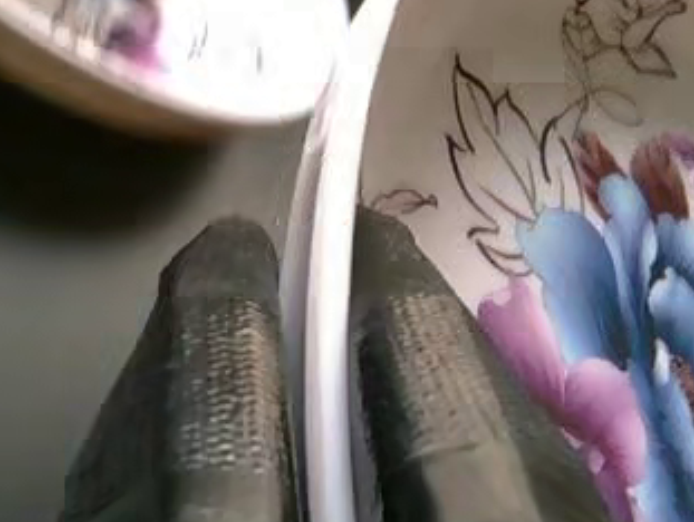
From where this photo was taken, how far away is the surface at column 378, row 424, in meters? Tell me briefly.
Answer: I'd estimate 0.065 meters.
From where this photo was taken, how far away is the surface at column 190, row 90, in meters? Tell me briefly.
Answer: I'd estimate 0.215 meters.
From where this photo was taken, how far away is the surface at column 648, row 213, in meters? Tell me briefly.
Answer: I'd estimate 0.172 meters.
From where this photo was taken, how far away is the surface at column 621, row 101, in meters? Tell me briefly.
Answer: I'd estimate 0.173 meters.
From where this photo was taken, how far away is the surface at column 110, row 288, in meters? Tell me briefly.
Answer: I'd estimate 0.200 meters.
